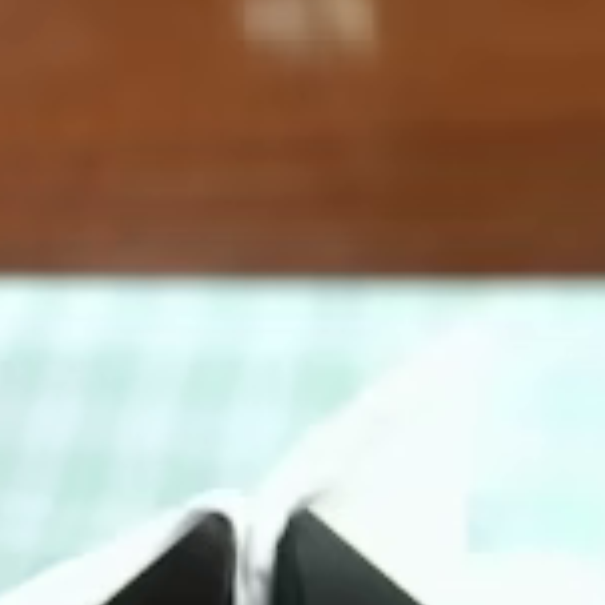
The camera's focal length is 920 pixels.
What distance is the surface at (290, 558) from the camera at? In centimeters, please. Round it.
17
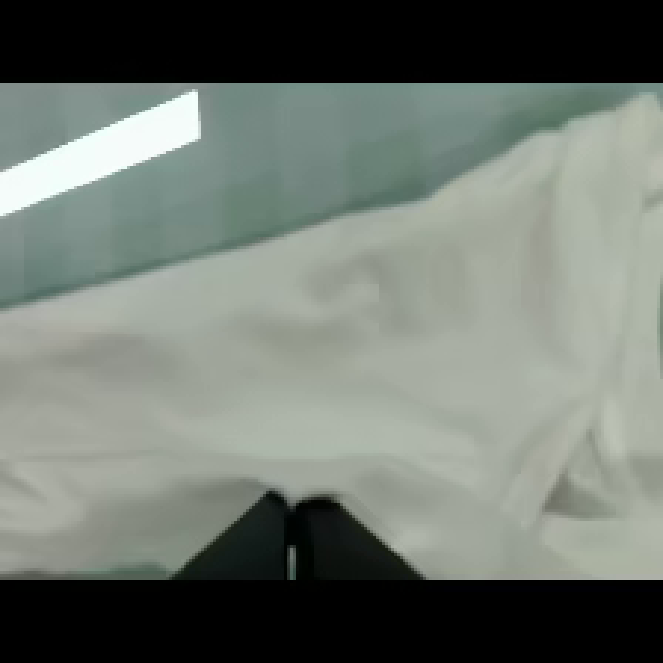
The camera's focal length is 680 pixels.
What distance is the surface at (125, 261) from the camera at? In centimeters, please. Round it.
42
